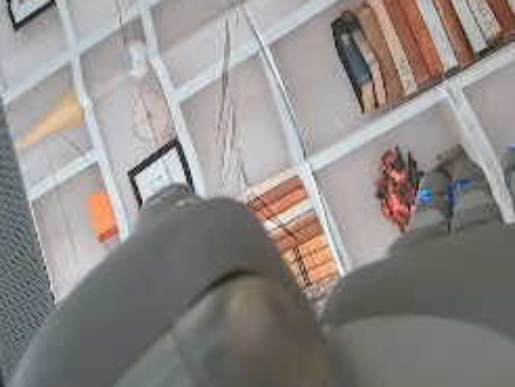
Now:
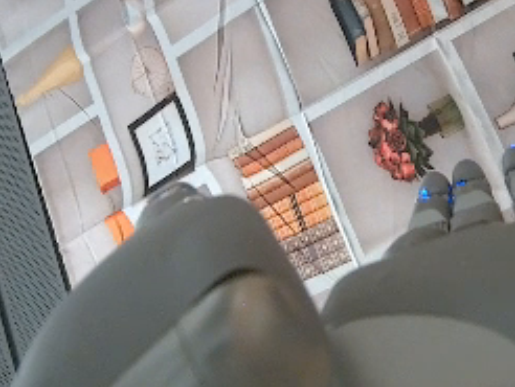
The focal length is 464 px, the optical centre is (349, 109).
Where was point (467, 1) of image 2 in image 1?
[478, 48]
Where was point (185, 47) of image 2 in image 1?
[188, 92]
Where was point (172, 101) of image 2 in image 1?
[174, 147]
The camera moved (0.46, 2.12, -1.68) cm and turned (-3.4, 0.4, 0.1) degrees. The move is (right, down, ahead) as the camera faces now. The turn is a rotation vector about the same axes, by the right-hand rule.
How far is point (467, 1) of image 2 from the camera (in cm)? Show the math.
In image 1: (478, 48)
Lens distortion: small, but non-square pixels can throw off triangulation
Depth: about 51.9 cm
